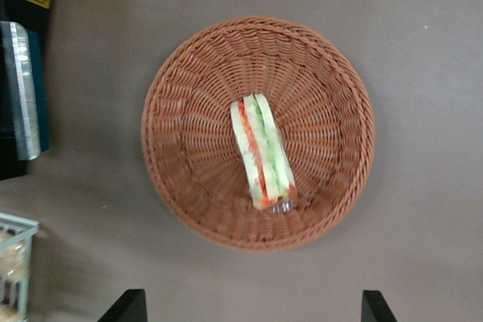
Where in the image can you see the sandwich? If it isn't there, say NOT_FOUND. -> x=262, y=156
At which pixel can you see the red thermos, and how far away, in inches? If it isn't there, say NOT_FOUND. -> NOT_FOUND
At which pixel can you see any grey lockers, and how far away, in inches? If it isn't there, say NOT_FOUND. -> NOT_FOUND
